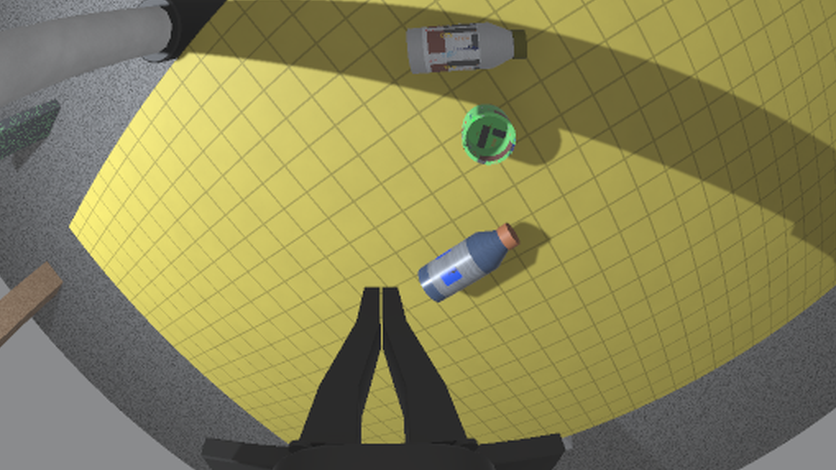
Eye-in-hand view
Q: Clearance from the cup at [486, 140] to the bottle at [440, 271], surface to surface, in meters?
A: 0.082 metres
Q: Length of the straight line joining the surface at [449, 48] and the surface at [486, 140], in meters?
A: 0.117 metres
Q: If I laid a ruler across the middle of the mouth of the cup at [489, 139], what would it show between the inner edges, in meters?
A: 0.047 metres
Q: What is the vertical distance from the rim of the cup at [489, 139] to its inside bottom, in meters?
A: 0.040 metres
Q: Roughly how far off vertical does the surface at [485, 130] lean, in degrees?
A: 90°
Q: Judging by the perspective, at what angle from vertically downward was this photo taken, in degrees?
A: 31°
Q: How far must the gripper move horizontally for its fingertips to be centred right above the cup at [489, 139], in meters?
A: 0.060 metres
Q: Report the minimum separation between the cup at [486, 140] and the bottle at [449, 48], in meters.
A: 0.040 metres
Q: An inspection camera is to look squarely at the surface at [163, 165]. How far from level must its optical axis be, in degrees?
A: 90°
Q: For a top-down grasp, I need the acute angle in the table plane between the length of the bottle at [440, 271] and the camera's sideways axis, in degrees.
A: 40°
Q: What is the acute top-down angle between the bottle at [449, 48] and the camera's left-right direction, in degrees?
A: 5°
